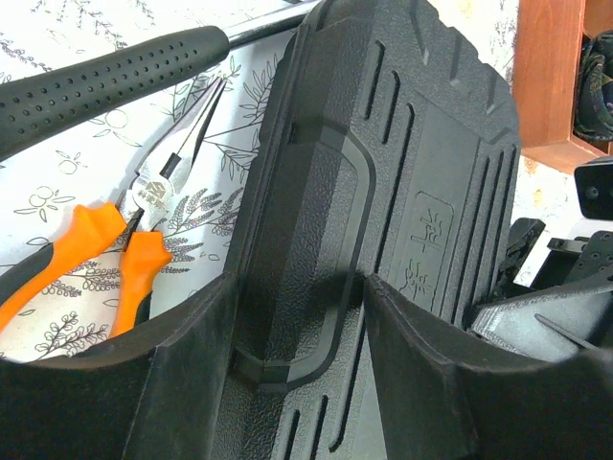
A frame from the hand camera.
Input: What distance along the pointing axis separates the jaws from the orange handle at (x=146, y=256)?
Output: 0.6 cm.
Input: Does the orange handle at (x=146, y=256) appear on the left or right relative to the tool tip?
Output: Left.
